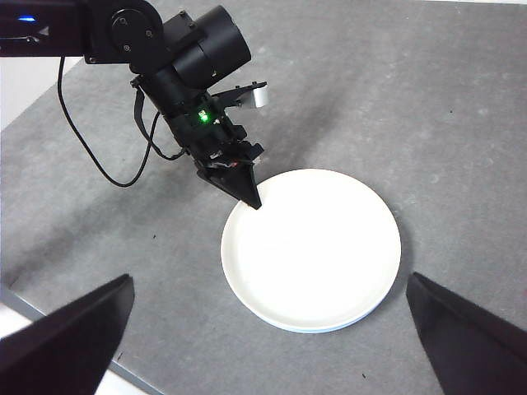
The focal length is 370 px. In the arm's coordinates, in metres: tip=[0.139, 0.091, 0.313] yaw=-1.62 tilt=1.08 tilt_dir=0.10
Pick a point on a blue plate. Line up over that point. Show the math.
Blue plate: at (330, 327)
Spot straight below the gripper: below the picture
Error right in the picture ≈ -0.007 m
Error up in the picture ≈ 0.084 m
Picture right, in the arm's axes = (cos(yaw), sin(yaw)) = (cos(-1.62), sin(-1.62)) = (-0.049, -0.999)
Picture up, in the arm's axes = (-sin(yaw), cos(yaw)) = (0.999, -0.049)
Move = error right × picture right + error up × picture up = -0.007 × (-0.049, -0.999) + 0.084 × (0.999, -0.049) = (0.084, 0.003) m
New position = tip + move = (0.139, 0.091) + (0.084, 0.003) = (0.223, 0.094) m
Length of the move = √(0.084² + 0.003²) = 0.084 m
Already lined up (within 0.02 m)? 0.084 ≥ 0.02, so no
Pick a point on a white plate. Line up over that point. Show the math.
White plate: at (313, 247)
Spot straight below the gripper: below the picture
Error right in the picture ≈ -0.019 m
Error up in the picture ≈ 0.185 m
Picture right, in the arm's axes = (cos(yaw), sin(yaw)) = (cos(-1.62), sin(-1.62)) = (-0.049, -0.999)
Picture up, in the arm's axes = (-sin(yaw), cos(yaw)) = (0.999, -0.049)
Move = error right × picture right + error up × picture up = -0.019 × (-0.049, -0.999) + 0.185 × (0.999, -0.049) = (0.186, 0.010) m
New position = tip + move = (0.139, 0.091) + (0.186, 0.010) = (0.325, 0.101) m
Length of the move = √(0.186² + 0.010²) = 0.186 m
Already lined up (within 0.02 m)? 0.186 ≥ 0.02, so no
